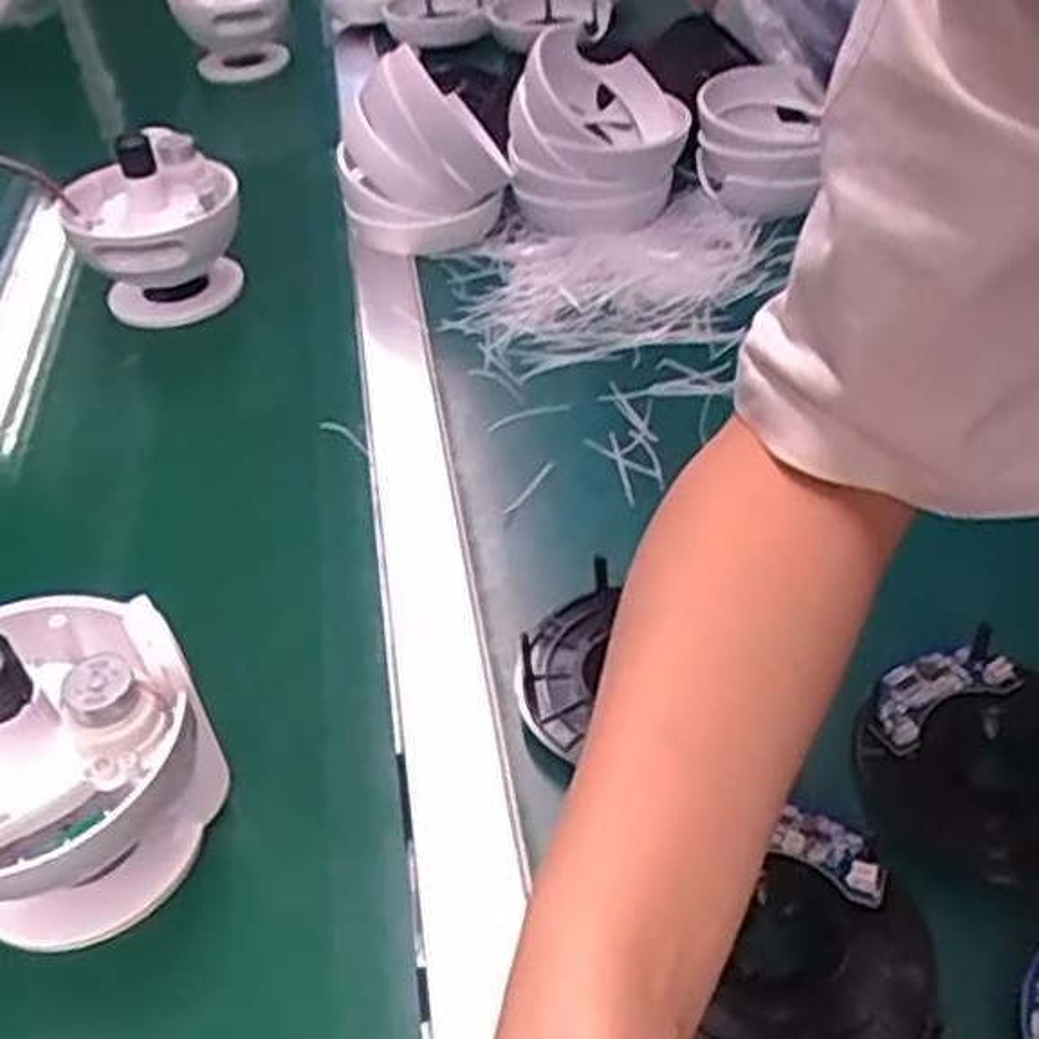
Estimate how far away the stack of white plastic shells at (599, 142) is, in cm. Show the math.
Endpoints: (571, 24), (571, 234)
Real span ≈ 15.9 cm
Span in pixels = 234 - 24 = 210 px
Focal length ≈ 1100 px
Depth = focal length · real span / span in pixels = 1100 · 15.9 / 210 = 83.3 cm
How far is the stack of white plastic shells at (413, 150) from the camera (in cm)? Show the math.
Endpoints: (404, 43), (404, 255)
Real span ≈ 16.3 cm
Span in pixels = 255 - 43 = 212 px
Depth = focal length · real span / span in pixels = 1100 · 16.3 / 212 = 84.6 cm
